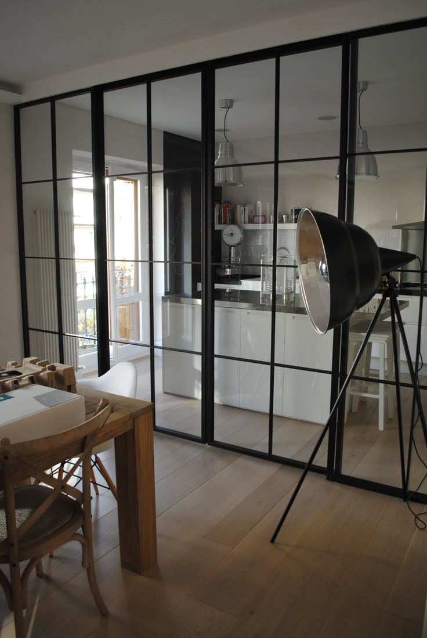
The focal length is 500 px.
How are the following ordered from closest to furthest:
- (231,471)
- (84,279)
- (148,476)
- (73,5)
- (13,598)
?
(13,598) < (148,476) < (73,5) < (231,471) < (84,279)

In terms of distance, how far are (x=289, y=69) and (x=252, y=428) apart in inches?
84.1

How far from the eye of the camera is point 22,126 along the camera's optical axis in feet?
13.0

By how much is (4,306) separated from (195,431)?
75.4 inches

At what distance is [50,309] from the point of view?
4.04 meters

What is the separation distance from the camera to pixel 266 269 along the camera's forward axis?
2.98m

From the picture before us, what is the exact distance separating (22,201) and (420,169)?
10.1 ft

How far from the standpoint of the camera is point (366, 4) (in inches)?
94.3

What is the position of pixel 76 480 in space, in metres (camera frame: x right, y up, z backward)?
(-0.78, -0.92, -2.83)

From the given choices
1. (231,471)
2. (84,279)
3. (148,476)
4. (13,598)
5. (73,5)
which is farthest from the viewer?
(84,279)

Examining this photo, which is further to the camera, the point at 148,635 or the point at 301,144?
the point at 301,144

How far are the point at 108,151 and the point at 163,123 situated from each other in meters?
0.51

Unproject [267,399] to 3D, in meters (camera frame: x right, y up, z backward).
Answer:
(0.34, -0.51, -3.13)

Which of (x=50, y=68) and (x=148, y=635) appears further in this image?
(x=50, y=68)

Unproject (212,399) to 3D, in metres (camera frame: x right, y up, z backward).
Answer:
(-0.01, -0.54, -3.34)

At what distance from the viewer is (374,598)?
196 cm

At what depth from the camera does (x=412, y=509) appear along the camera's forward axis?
259 centimetres

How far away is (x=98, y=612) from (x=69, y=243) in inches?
105

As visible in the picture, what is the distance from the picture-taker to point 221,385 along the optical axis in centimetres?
331

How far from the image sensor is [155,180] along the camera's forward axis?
10.9 feet

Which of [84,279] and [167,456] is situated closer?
[167,456]

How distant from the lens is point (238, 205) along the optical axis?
3.04 m

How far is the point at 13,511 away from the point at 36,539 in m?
0.19
